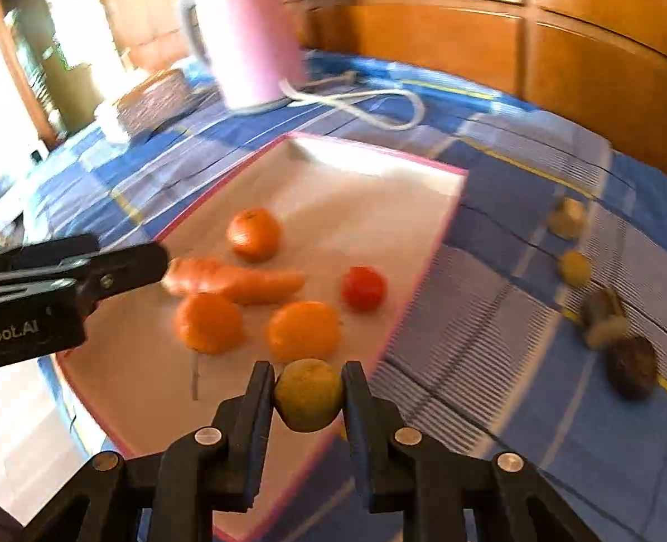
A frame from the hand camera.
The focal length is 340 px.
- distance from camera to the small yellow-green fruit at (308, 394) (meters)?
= 0.103
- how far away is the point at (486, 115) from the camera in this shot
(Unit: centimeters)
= 37.8
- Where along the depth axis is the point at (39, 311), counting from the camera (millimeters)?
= 73
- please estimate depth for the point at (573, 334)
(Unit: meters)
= 0.187
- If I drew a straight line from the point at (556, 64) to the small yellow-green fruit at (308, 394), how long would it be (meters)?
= 0.486
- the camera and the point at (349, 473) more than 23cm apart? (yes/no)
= no
